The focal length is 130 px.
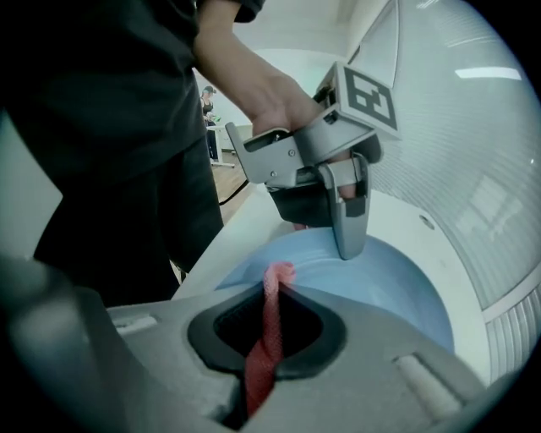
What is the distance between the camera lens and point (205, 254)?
0.128 metres

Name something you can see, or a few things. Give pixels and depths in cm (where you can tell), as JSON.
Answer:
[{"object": "cloth", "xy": [269, 325], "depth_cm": 5.9}, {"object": "plate", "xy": [388, 284]}]

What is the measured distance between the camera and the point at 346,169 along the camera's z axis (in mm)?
107

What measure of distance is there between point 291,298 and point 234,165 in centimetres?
261.9

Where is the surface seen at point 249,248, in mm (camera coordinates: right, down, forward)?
(-25, 38, 142)

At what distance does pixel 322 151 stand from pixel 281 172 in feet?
0.132

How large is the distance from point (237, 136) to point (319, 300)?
141mm

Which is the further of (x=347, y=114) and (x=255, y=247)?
(x=255, y=247)

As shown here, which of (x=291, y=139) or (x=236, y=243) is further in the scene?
(x=236, y=243)

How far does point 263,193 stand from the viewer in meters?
0.234

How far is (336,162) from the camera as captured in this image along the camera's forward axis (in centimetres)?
10.7

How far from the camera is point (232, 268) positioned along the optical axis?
0.122m

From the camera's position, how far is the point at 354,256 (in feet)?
0.441

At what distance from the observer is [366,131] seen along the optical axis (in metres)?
0.084

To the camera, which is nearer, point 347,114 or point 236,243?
point 347,114

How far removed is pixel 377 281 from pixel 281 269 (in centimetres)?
12.9

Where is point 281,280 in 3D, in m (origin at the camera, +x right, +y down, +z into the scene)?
(0.007, 0.048, 0.087)

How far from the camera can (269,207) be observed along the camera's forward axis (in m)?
0.203
